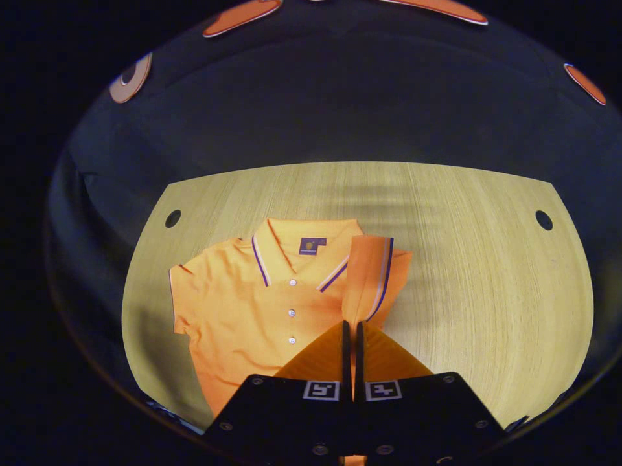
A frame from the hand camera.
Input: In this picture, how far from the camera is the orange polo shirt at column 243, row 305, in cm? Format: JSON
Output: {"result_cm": 27.9}
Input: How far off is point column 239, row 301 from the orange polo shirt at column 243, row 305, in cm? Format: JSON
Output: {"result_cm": 1.0}
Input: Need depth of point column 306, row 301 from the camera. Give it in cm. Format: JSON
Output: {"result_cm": 26.5}
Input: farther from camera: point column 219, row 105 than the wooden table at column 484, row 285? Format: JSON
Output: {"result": true}
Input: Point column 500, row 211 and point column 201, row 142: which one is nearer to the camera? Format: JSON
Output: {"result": "point column 500, row 211"}
